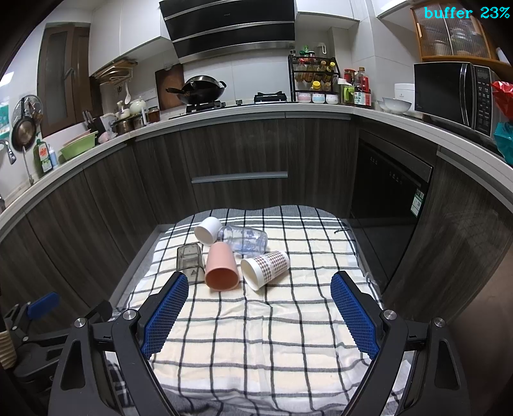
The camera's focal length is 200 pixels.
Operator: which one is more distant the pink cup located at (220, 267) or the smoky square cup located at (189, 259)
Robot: The smoky square cup
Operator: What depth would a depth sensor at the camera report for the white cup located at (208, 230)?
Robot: 51.6 cm
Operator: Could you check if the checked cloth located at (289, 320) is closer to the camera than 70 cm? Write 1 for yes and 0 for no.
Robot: 1
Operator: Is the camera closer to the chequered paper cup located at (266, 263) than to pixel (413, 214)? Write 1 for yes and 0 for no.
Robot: 1
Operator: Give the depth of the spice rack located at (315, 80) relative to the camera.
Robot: 110.3 cm
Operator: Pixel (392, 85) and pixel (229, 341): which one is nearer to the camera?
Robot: Pixel (229, 341)
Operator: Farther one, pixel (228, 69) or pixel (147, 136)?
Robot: Pixel (228, 69)
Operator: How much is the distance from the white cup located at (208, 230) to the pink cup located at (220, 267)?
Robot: 16.1 cm
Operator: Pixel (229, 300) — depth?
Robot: 39.6 cm
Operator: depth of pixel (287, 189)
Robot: 115.7 cm
